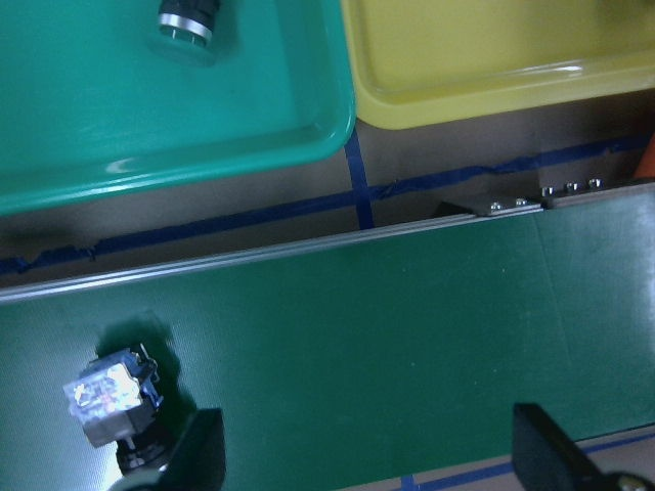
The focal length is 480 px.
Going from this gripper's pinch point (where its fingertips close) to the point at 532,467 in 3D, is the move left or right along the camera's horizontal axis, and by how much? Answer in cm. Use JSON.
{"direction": "right", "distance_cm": 4.4}

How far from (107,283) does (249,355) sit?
0.083m

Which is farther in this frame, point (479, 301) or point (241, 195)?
point (241, 195)

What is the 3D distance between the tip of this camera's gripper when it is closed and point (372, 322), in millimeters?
109

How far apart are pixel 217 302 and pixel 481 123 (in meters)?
0.205

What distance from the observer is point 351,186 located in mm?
316

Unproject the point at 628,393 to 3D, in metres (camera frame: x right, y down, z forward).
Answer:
(0.185, 0.092, 0.293)

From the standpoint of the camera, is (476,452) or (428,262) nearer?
(428,262)

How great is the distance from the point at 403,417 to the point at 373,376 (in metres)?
0.033

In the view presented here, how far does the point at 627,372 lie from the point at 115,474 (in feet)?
1.016

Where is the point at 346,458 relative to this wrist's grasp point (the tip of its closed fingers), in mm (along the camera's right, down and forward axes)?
(-2, 69, 121)

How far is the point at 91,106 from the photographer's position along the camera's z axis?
28.6 cm

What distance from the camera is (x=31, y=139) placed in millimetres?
286

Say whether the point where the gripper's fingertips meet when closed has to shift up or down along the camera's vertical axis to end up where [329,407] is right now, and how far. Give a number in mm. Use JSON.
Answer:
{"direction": "down", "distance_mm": 36}

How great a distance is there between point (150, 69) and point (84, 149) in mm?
64

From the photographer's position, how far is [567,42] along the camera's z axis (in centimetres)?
30.9

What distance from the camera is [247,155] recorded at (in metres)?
0.275

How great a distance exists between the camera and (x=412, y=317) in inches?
10.59

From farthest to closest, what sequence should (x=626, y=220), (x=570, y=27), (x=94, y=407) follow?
(x=570, y=27) > (x=626, y=220) > (x=94, y=407)

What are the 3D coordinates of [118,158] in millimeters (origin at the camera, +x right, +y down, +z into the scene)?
(-131, -54, 294)

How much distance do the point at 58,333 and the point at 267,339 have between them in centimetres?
10.9

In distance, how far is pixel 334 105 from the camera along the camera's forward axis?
0.277 metres

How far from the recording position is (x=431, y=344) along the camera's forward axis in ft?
0.898

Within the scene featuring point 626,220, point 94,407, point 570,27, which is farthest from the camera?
point 570,27

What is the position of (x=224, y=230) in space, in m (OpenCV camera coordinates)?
(-0.069, -0.010, 0.314)

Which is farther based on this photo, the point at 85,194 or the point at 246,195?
the point at 246,195

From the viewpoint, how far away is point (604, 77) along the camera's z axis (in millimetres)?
289
